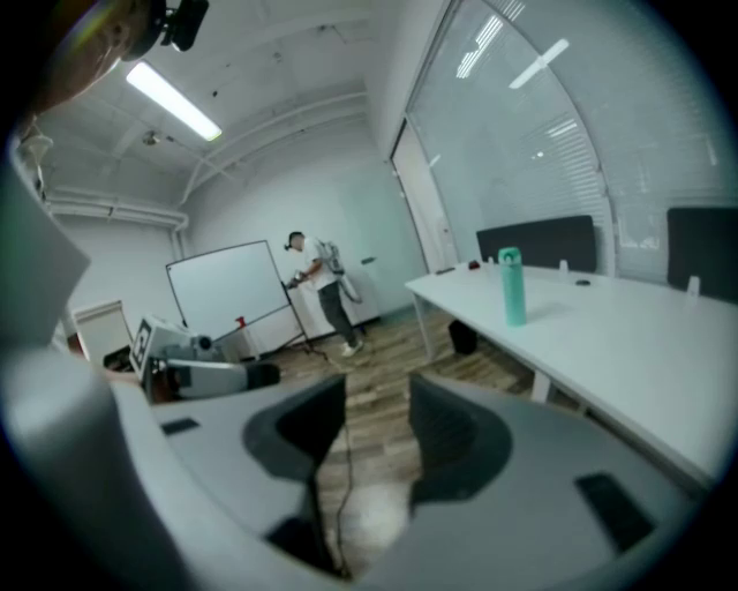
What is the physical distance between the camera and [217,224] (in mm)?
2422

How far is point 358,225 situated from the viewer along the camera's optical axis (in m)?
2.38

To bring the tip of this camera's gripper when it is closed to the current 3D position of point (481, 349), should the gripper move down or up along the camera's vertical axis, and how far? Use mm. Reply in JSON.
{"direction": "down", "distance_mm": 488}

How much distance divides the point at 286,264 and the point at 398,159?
2.32 metres

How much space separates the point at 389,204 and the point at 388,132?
1.02m

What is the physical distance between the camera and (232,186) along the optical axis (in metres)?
2.33

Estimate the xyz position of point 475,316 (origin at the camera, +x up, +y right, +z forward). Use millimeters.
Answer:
(-95, 372, 569)

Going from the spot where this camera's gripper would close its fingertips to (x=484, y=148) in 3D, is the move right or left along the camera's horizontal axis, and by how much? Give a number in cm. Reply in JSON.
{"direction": "right", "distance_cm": 68.9}

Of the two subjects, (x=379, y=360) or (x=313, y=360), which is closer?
(x=379, y=360)

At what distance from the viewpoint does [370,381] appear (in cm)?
152.7

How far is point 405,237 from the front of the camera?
2.43 meters

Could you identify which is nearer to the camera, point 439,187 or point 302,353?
point 439,187

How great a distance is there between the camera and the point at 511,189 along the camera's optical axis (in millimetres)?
738

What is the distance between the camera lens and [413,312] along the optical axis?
2.59 metres

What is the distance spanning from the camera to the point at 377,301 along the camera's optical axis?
2581 millimetres

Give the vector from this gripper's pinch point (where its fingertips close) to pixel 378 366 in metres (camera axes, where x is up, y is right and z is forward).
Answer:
(-0.734, 0.073, 1.605)

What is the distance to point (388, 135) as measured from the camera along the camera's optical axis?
188.3 cm

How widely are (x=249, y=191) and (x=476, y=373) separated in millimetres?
3960

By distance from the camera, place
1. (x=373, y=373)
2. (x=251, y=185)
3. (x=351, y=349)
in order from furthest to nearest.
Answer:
(x=251, y=185), (x=351, y=349), (x=373, y=373)

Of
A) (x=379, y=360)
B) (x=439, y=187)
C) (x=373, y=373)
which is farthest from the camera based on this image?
(x=379, y=360)

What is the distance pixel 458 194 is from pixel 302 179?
2.40m

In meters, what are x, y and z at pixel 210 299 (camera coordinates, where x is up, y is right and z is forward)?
(-0.076, -1.384, 1.165)

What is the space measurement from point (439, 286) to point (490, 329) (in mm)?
611

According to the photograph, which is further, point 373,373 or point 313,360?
point 313,360

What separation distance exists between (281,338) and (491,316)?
3.15 metres

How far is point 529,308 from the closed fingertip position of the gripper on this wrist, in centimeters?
65.4

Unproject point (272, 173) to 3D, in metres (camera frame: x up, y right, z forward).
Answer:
(1.965, -1.675, 2.356)
